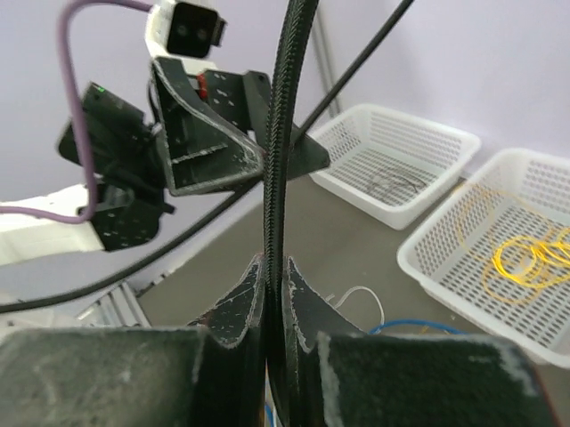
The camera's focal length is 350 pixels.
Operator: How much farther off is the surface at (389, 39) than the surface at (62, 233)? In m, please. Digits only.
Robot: 0.398
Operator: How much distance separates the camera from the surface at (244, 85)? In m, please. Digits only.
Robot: 0.303
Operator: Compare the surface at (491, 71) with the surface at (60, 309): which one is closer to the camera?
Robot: surface at (491, 71)
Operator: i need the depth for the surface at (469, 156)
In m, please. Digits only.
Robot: 0.655
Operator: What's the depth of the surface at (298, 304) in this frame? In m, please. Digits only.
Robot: 0.091
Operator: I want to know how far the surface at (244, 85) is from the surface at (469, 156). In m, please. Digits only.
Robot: 0.521
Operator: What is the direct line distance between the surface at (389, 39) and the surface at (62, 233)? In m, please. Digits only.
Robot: 0.714
